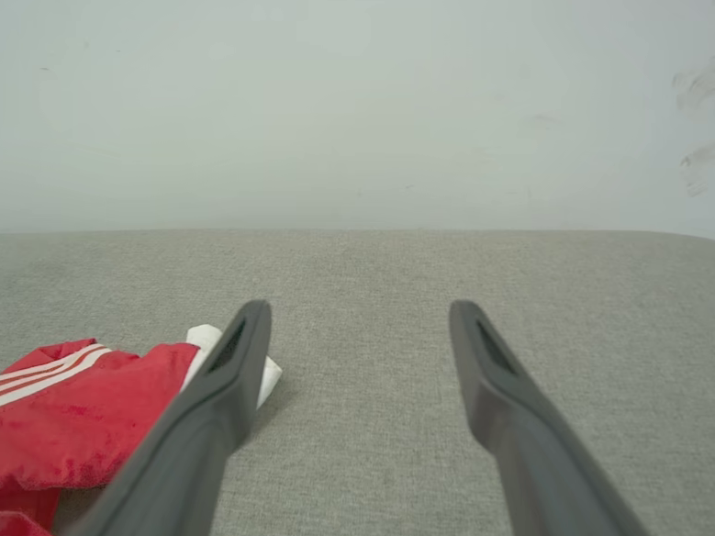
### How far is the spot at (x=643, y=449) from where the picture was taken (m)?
The spot at (x=643, y=449) sits about 0.243 m away.

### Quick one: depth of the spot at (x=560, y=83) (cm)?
The camera is 54.4 cm from the spot at (x=560, y=83).

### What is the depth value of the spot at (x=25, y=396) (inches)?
The camera is 8.6 in from the spot at (x=25, y=396).

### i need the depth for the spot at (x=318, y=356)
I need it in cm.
Its depth is about 30.7 cm.

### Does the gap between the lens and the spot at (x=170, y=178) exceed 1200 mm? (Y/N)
N

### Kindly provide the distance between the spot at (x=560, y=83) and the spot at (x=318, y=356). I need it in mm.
approx 458 mm

